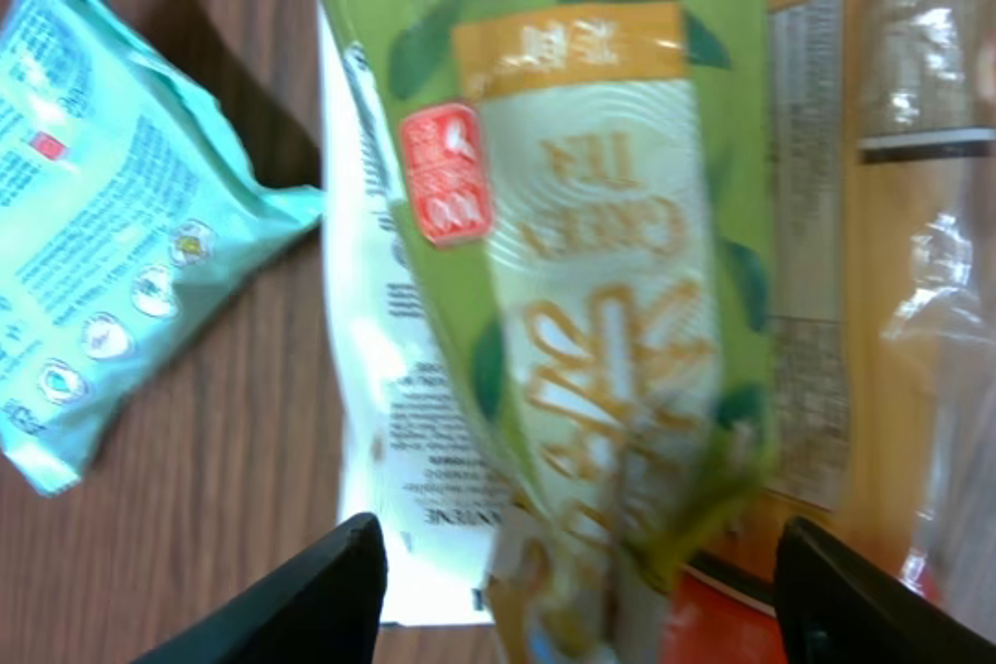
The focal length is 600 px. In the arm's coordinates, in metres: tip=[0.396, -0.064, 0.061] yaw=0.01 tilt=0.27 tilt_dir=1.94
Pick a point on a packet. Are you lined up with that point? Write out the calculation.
Packet: pixel (137, 222)
Where the gripper would land: (576, 549)
Gap right in the picture ≈ -0.112 m
Gap up in the picture ≈ 0.050 m
Picture right, in the arm's axes = (cos(yaw), sin(yaw)) = (cos(0.01), sin(0.01)) = (1.000, 0.010)
Picture up, in the arm's axes = (-sin(yaw), cos(yaw)) = (-0.010, 1.000)
Move = gap right × picture right + gap up × picture up = -0.112 × (1.000, 0.010) + 0.050 × (-0.010, 1.000) = (-0.113, 0.049) m
New position = tip + move = (0.396, -0.064) + (-0.113, 0.049) = (0.283, -0.015) m
Length of the move = √((-0.113)² + 0.049²) = 0.123 m
Lined up (within 0.02 m)? 0.123 ≥ 0.02, so no
